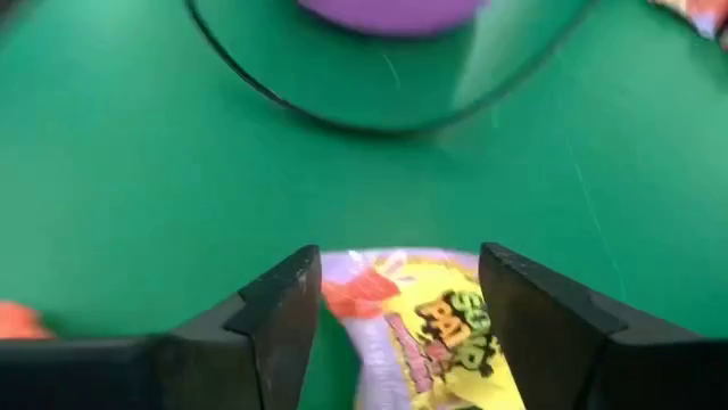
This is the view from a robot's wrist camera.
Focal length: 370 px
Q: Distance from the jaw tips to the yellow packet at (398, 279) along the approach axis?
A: About 20 millimetres along the axis.
